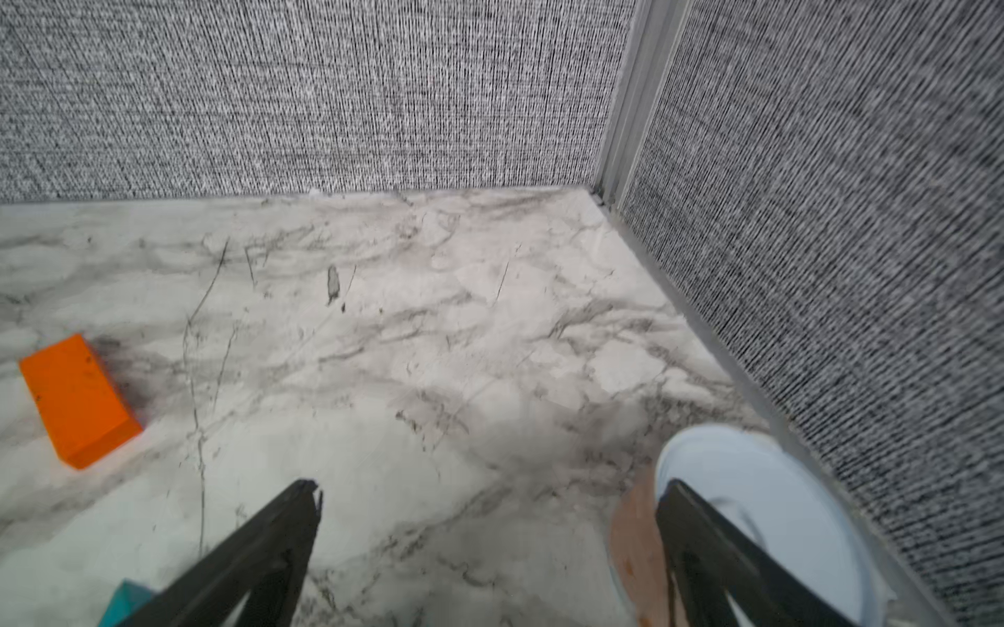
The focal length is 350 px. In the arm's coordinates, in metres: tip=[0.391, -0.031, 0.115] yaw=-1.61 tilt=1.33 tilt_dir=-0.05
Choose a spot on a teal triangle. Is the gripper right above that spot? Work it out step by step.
Teal triangle: at (128, 596)
Spot straight below the gripper: (480, 600)
Gap right in the image ~ -0.133 m
Gap up in the image ~ -0.006 m
Image right, in the arm's axes = (cos(yaw), sin(yaw)) = (cos(-1.61), sin(-1.61)) = (-0.039, -0.999)
Image up, in the arm's axes = (-sin(yaw), cos(yaw)) = (0.999, -0.039)
Move = gap right * image right + gap up * image up = -0.133 * (-0.039, -0.999) + (-0.006) * (0.999, -0.039) = (-0.001, 0.133) m
Target = tip + move = (0.391, -0.031) + (-0.001, 0.133) = (0.390, 0.102) m
Distance to move = sqrt((-0.001)**2 + 0.133**2) = 0.133 m
Lined up (within 0.02 m)? 0.133 >= 0.02, so no
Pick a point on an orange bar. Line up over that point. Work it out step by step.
Orange bar: at (78, 398)
Spot straight below the gripper: (480, 600)
Gap right in the image ~ -0.230 m
Gap up in the image ~ 0.077 m
Image right, in the arm's axes = (cos(yaw), sin(yaw)) = (cos(-1.61), sin(-1.61)) = (-0.039, -0.999)
Image up, in the arm's axes = (-sin(yaw), cos(yaw)) = (0.999, -0.039)
Move = gap right * image right + gap up * image up = -0.230 * (-0.039, -0.999) + 0.077 * (0.999, -0.039) = (0.086, 0.227) m
Target = tip + move = (0.391, -0.031) + (0.086, 0.227) = (0.477, 0.196) m
Distance to move = sqrt(0.086**2 + 0.227**2) = 0.243 m
Lined up to begin with (within 0.02 m)? 0.243 >= 0.02, so no
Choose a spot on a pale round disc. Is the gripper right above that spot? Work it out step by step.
Pale round disc: at (761, 488)
Spot straight below the gripper: (480, 600)
Gap right in the image ~ 0.113 m
Gap up in the image ~ 0.026 m
Image right, in the arm's axes = (cos(yaw), sin(yaw)) = (cos(-1.61), sin(-1.61)) = (-0.039, -0.999)
Image up, in the arm's axes = (-sin(yaw), cos(yaw)) = (0.999, -0.039)
Move = gap right * image right + gap up * image up = 0.113 * (-0.039, -0.999) + 0.026 * (0.999, -0.039) = (0.022, -0.114) m
Target = tip + move = (0.391, -0.031) + (0.022, -0.114) = (0.413, -0.145) m
Distance to move = sqrt(0.022**2 + (-0.114)**2) = 0.116 m
Lined up (within 0.02 m)? 0.116 >= 0.02, so no
